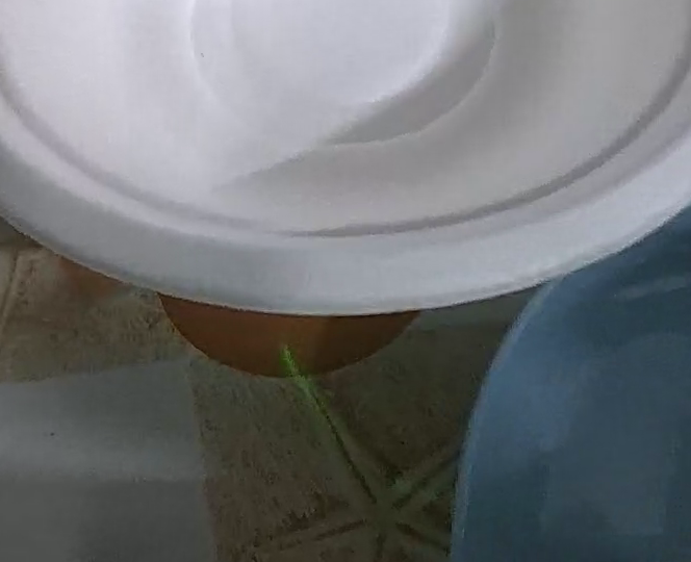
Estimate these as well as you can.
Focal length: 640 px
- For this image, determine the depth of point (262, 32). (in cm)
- 12.8 centimeters
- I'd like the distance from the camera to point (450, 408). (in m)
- 0.120 meters
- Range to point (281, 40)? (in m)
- 0.128 meters
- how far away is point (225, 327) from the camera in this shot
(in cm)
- 12.3 centimeters
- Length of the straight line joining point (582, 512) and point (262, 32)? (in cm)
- 11.6 centimeters
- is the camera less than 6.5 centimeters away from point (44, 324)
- no
